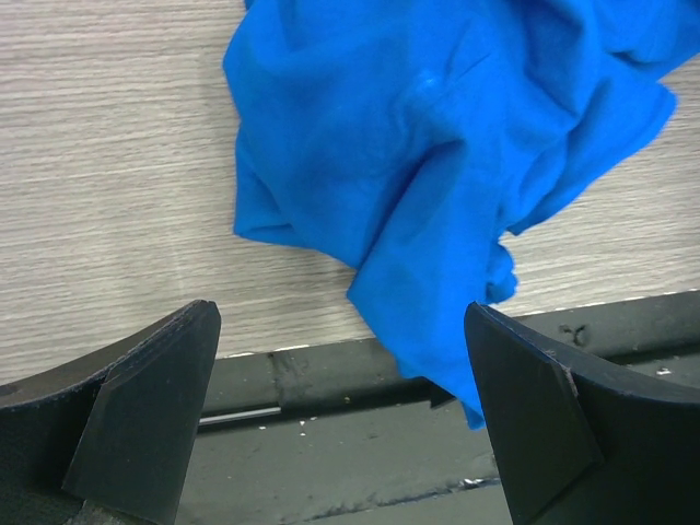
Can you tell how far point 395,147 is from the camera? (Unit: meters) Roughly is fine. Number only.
0.15
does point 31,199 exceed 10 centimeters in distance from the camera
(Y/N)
Y.
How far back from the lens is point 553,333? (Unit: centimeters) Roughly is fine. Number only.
28
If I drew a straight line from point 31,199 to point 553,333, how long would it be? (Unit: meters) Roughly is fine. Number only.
0.31
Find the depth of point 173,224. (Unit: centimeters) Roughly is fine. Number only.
22
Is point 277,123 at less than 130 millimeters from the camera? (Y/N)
N.
